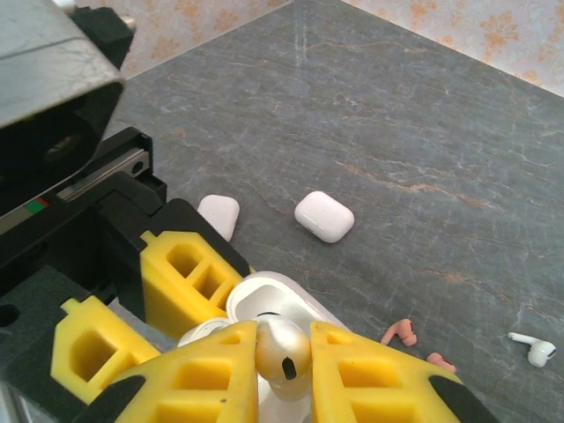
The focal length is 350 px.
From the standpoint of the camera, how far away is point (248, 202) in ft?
1.306

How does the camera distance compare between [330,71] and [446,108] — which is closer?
[446,108]

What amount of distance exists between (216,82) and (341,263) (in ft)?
1.170

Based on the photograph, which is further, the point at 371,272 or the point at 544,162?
the point at 544,162

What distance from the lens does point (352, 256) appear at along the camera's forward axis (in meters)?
0.351

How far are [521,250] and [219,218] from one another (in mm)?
309

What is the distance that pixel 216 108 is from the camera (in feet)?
1.637

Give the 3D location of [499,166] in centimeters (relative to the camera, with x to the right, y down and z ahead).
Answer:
(25.6, -5.1, 40.9)

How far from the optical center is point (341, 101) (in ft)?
1.618

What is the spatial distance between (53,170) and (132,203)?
3.5 cm

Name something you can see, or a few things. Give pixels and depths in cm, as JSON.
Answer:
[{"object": "white earbud", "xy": [282, 345], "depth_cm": 8.2}]

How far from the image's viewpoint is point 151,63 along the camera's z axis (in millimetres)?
651

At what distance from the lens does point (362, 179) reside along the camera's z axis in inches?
16.08

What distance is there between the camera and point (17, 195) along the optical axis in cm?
7.8

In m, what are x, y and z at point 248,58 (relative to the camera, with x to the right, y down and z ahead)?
(-0.062, -0.249, 0.570)

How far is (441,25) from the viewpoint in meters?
0.574

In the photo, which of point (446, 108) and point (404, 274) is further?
point (446, 108)

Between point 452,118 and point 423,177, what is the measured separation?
0.392 ft
